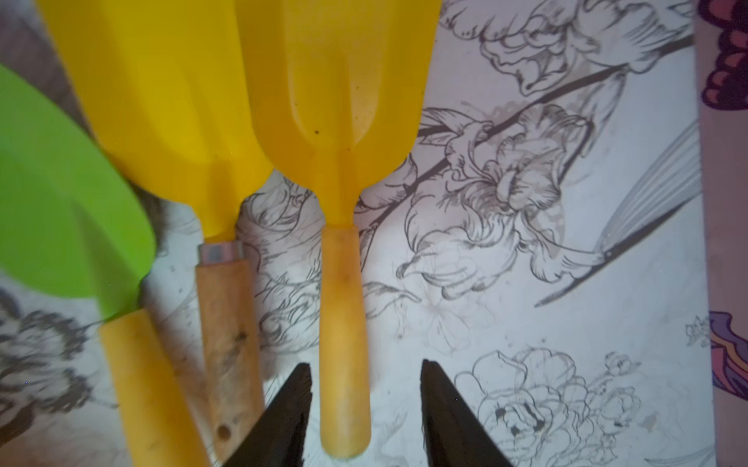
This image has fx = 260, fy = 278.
Suppose the image is cut in two down the middle and only the left piece is saved. Is the yellow shovel at x=152, y=57 in the saved piece? Answer in JSON.

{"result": "yes"}

Within the frame, could more equal-width items be lined up side by side to the right of the yellow shovel at x=152, y=57 than to its left? Answer in JSON.

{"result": "yes"}

Should a hand pushing the wooden handle at x=164, y=443 toward the gripper rest on its left side, camera's view? Answer in JSON.

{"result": "yes"}

Is nudging the wooden handle at x=164, y=443 to the left in the camera frame the way to close the gap between it and the gripper? Answer in JSON.

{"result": "no"}

